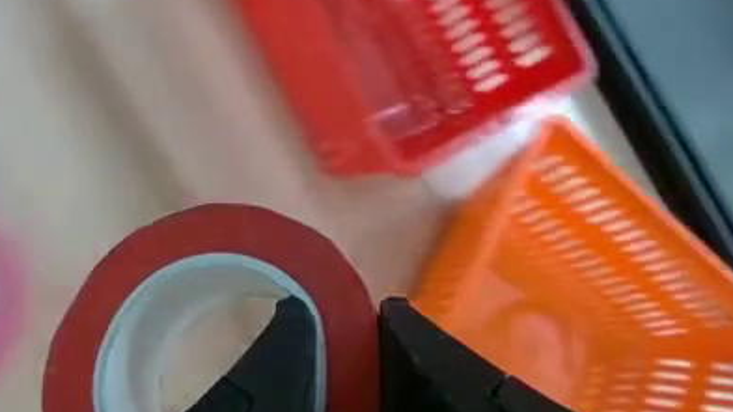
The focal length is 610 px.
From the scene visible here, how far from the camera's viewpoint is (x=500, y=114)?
0.772ft

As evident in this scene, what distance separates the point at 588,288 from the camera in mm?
292

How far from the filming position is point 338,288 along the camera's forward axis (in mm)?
103

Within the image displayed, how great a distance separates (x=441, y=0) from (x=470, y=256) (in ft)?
0.425

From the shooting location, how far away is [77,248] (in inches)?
7.80

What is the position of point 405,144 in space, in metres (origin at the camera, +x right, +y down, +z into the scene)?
(0.016, -0.025, 0.258)

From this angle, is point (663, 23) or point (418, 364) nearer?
point (418, 364)

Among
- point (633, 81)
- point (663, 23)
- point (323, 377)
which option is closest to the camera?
point (323, 377)

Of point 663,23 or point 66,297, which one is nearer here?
point 66,297

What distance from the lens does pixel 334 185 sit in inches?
10.00

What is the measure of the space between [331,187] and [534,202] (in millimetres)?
87

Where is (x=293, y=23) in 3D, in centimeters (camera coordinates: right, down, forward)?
(-2.7, -6.5, 22.0)

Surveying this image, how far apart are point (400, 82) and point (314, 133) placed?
2.23 inches

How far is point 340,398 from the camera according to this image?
0.095m

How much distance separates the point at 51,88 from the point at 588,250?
23.0 centimetres

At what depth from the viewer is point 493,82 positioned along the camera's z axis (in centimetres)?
28.5

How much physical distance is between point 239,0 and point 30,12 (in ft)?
0.259

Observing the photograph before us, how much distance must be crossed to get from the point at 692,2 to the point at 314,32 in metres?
2.027

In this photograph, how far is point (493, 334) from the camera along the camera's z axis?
0.273 metres

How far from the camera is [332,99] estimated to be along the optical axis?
223 mm

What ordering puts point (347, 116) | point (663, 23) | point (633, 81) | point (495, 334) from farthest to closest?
1. point (663, 23)
2. point (633, 81)
3. point (495, 334)
4. point (347, 116)

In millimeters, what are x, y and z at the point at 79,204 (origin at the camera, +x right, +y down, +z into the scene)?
(-100, -1, 202)

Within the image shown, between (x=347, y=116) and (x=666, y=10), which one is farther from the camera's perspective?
(x=666, y=10)
